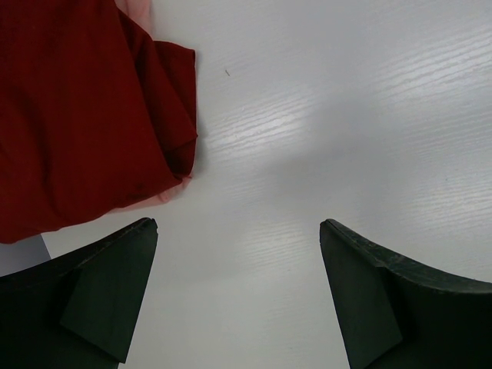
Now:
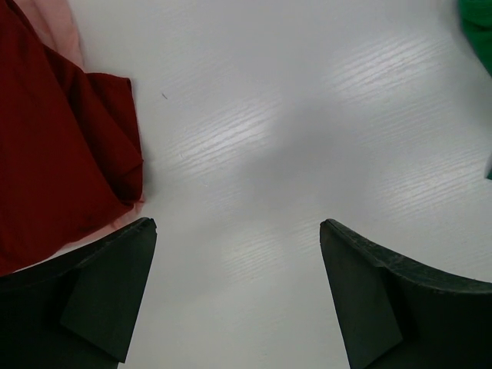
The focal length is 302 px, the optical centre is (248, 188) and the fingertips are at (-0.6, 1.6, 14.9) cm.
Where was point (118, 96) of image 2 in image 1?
[181, 67]
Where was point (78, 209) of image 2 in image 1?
[130, 176]
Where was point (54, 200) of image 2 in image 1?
[109, 164]
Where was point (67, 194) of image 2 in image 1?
[122, 160]
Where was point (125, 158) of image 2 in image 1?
[181, 131]
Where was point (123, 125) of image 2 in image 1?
[182, 97]
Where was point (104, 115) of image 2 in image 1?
[167, 85]
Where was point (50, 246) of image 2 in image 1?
[99, 208]
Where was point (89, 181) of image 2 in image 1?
[145, 149]
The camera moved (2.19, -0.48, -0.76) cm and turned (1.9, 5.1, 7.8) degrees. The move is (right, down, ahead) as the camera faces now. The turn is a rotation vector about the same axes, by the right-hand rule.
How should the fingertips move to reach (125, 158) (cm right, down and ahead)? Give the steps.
Match in image 1: (181, 131)
Lens distortion: small
With the camera's turn undone = (181, 131) rotated by (-1.9, -5.1, -7.8) degrees = (146, 152)
Parallax in x = 146 - 125 = 21 px
Pixels from centre = 146 - 248 = -102 px
Depth = (focal length * move right - pixels from centre * move ahead) / parallax = (302 * 2.19 - (-102) * (-0.76)) / 21 = (661.38 - 77.52) / 21 = 583.86 / 21 = 27.8 cm
Right of the camera = (x - centre x) * depth / focal length = (125 - 248) * 27.8 / 302 = -11.3 cm
Down from the camera = (y - centre y) * depth / focal length = (158 - 188) * 27.8 / 302 = -2.8 cm
Offset = (right, down, depth) - fingertips = (-11.3, -2.8, 27.8) - (-0.6, 1.6, 14.9) = (-10.7, -4.4, 12.9) cm
Between the fingers? no
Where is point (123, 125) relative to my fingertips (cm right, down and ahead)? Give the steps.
Match in image 1: (182, 97)
Lens distortion: small
With the camera's turn undone = (182, 97) rotated by (-1.9, -5.1, -7.8) degrees = (143, 117)
Parallax in x = 143 - 123 = 20 px
Pixels from centre = 143 - 248 = -105 px
Depth = (focal length * move right - pixels from centre * move ahead) / parallax = (302 * 2.19 - (-105) * (-0.76)) / 20 = (661.38 - 79.8) / 20 = 581.58 / 20 = 29.1 cm
Right of the camera = (x - centre x) * depth / focal length = (123 - 248) * 29.1 / 302 = -12.0 cm
Down from the camera = (y - centre y) * depth / focal length = (125 - 188) * 29.1 / 302 = -6.1 cm
Offset = (right, down, depth) - fingertips = (-12.0, -6.1, 29.1) - (-0.6, 1.6, 14.9) = (-11.4, -7.7, 14.2) cm
Between the fingers? no
